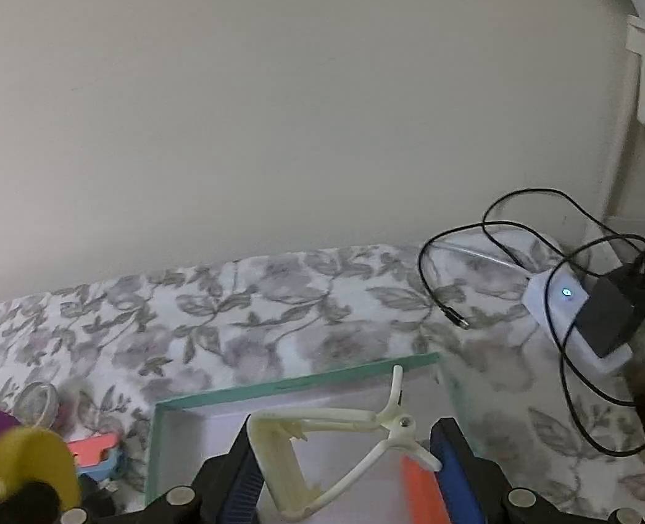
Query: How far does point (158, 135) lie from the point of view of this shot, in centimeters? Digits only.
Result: 37.2
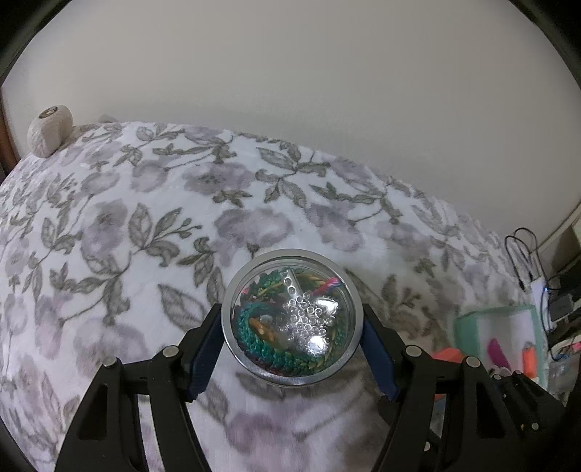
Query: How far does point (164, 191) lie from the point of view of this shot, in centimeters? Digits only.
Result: 19.7
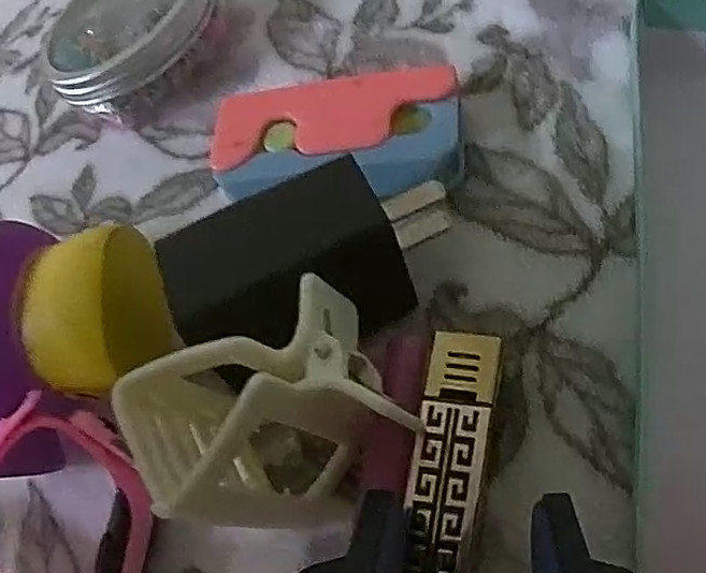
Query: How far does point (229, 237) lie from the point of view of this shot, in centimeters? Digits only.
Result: 14.2
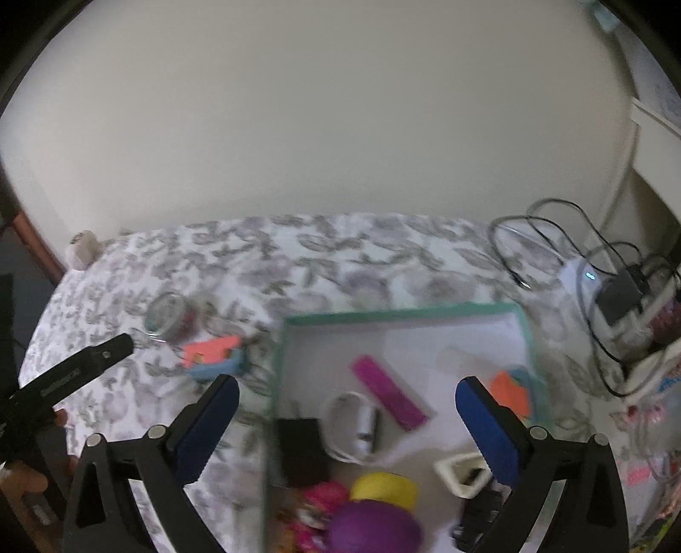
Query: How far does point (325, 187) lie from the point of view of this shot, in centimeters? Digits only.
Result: 37.1
